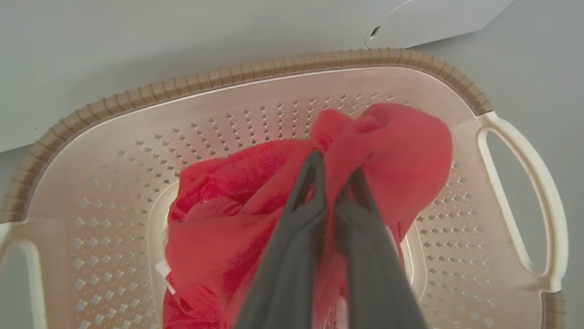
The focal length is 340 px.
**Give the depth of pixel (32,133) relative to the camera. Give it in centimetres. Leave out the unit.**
32.1

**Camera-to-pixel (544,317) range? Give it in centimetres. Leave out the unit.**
20.4

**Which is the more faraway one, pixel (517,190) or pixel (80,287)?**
pixel (517,190)

